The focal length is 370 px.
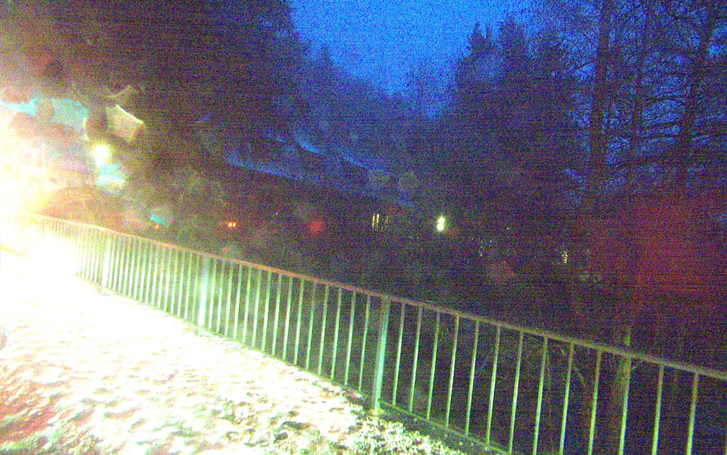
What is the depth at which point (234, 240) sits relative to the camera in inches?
560

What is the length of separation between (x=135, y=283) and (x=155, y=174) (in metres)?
3.08

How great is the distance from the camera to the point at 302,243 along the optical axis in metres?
13.9

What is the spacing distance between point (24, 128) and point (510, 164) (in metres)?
12.8

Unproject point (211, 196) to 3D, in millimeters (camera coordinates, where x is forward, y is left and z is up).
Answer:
(20616, 8451, 2193)

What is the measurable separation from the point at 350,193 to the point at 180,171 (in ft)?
30.0

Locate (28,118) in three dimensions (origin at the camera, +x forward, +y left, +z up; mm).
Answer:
(10297, 9286, 3161)

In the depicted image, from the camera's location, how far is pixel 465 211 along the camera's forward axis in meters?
25.4

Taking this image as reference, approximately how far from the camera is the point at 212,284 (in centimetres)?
1167

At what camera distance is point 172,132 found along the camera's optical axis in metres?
11.1

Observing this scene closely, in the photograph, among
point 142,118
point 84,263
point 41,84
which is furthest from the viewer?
point 142,118

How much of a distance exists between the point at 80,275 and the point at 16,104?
764 centimetres

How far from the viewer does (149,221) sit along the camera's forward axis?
36.7 ft

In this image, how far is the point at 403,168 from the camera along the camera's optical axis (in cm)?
2088

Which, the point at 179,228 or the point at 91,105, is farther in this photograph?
the point at 179,228

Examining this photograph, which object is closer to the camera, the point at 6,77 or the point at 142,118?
the point at 6,77

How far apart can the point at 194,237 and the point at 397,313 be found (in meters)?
14.2

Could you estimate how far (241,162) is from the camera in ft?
56.9

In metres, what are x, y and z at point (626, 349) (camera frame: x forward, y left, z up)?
(8.48, -5.93, -2.42)

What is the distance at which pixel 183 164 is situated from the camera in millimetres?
9714

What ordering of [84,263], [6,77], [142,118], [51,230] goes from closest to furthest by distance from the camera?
[84,263] → [51,230] → [6,77] → [142,118]

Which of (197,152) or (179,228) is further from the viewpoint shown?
(179,228)

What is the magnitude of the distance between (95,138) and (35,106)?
185 inches
